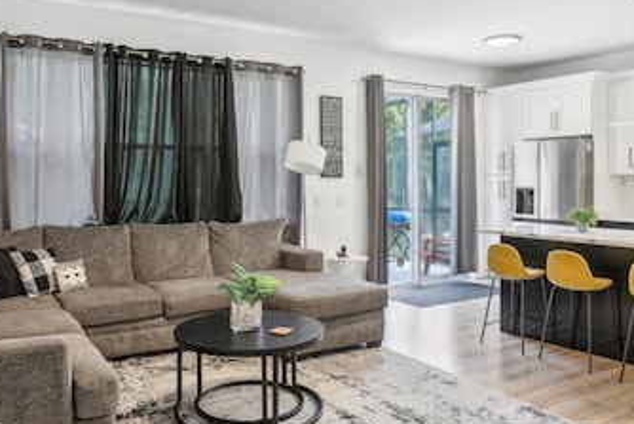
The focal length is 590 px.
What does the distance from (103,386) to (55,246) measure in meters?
2.29

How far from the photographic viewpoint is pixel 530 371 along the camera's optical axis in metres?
4.06

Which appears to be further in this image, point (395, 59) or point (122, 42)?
point (395, 59)

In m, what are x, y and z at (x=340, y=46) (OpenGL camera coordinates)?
(0.25, 1.77, -6.28)

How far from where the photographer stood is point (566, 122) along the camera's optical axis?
262 inches

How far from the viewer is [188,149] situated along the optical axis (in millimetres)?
5183

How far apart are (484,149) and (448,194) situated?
0.79m

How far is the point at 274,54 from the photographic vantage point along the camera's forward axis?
580cm

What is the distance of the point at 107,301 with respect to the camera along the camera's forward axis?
13.2 ft

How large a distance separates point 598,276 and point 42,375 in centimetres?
376

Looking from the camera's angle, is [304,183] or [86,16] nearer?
[86,16]

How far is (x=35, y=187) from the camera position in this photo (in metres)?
4.63

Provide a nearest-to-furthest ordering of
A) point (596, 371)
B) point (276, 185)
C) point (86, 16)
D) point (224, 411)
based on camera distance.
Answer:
point (224, 411) → point (596, 371) → point (86, 16) → point (276, 185)

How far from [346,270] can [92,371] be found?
3.57m

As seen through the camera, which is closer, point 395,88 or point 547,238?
point 547,238

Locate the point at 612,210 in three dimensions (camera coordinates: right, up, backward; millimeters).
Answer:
(3245, 33, -6624)

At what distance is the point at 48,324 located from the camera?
3.36 m

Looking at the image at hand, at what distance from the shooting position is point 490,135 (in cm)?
748

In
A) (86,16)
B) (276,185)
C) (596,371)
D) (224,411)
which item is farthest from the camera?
(276,185)

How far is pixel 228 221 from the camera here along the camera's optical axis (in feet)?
17.7

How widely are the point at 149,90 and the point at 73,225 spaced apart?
1.29 meters

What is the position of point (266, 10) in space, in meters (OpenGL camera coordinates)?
(-0.43, 1.69, -4.90)

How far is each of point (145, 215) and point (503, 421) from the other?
3.23 metres
